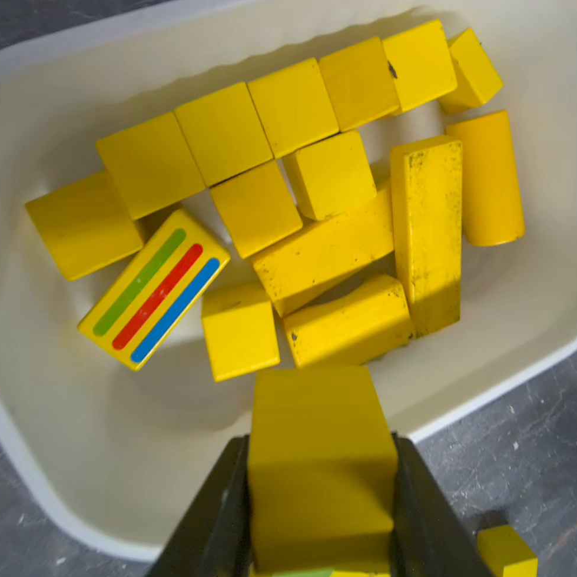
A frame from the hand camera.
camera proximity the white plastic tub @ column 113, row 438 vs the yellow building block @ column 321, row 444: yellow building block
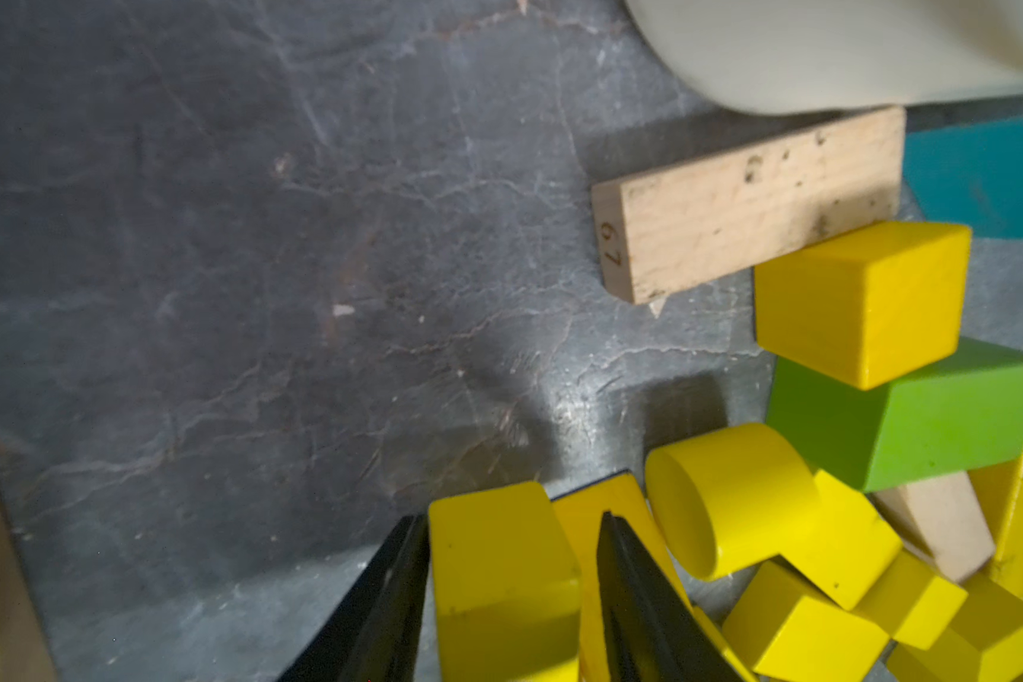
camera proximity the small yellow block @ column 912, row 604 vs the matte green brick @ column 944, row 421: matte green brick
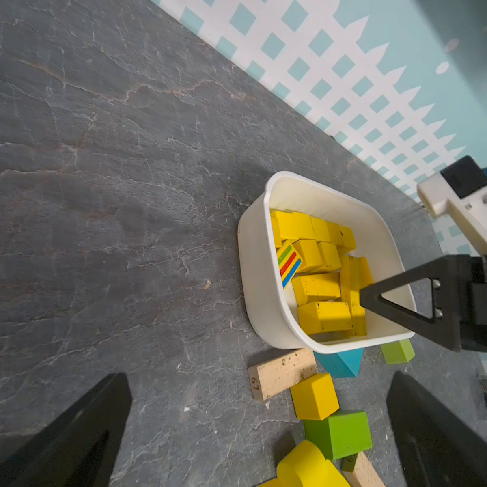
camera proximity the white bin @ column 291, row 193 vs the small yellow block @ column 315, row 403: small yellow block
